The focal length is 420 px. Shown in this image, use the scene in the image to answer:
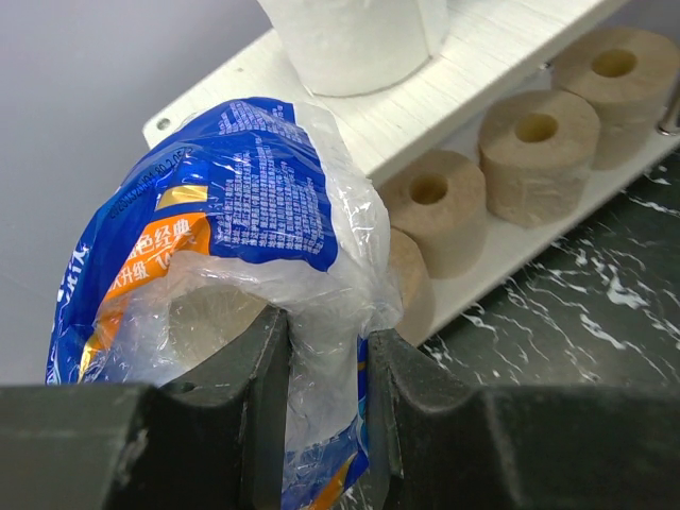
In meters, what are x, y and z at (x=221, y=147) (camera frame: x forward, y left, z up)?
(0.134, 0.036, 0.036)

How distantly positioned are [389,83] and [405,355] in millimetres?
217

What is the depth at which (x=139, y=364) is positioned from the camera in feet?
0.393

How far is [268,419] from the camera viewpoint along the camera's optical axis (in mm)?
81

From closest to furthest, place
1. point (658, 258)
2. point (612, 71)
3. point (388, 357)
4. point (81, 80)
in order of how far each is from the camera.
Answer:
point (388, 357) < point (81, 80) < point (612, 71) < point (658, 258)

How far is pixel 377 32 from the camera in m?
0.237

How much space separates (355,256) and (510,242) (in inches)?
16.31

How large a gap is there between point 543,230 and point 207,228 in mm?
464

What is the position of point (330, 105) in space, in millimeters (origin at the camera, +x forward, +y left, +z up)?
(280, 1, 103)

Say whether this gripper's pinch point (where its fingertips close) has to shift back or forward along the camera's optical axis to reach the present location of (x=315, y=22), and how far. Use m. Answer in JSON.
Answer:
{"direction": "forward", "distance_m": 0.086}

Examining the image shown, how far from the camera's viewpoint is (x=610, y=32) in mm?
444

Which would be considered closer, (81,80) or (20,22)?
(20,22)

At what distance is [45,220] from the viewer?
0.385 m

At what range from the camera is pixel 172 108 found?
0.347 m

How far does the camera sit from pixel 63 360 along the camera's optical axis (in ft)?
0.399

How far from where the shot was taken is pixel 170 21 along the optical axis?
348mm

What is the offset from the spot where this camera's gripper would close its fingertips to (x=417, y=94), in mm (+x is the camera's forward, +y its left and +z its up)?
(109, -55, 121)

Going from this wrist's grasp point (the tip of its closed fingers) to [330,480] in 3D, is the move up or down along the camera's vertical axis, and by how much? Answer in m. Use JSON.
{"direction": "down", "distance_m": 0.053}

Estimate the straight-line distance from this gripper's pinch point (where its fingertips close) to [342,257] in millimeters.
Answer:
30

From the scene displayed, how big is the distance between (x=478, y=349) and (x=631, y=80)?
0.329 metres

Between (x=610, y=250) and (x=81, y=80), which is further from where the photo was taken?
(x=610, y=250)

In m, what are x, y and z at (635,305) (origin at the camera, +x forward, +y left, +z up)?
(0.472, -0.349, -0.055)

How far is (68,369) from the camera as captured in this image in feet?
0.397

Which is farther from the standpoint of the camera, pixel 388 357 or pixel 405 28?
pixel 405 28

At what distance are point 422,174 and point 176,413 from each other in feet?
1.411

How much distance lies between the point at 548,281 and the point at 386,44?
0.395 meters

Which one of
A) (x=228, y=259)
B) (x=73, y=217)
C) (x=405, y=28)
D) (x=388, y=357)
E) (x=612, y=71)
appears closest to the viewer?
(x=388, y=357)
